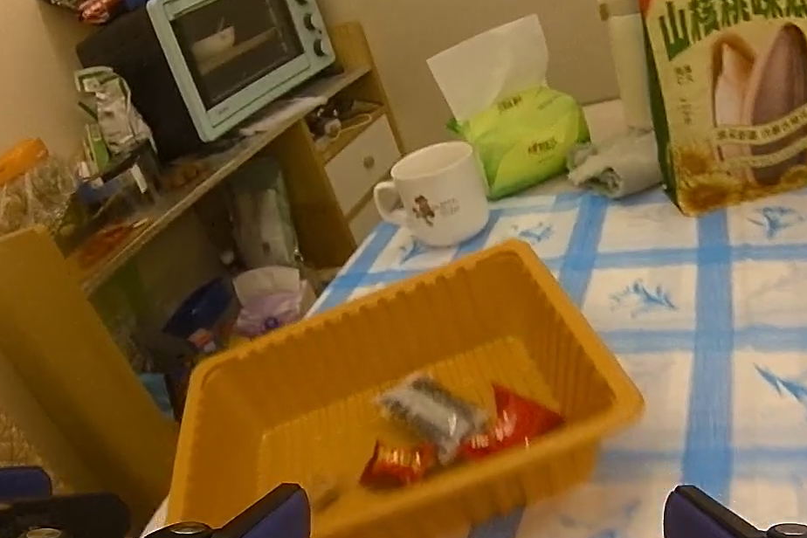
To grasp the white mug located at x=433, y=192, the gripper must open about 11.1 cm.
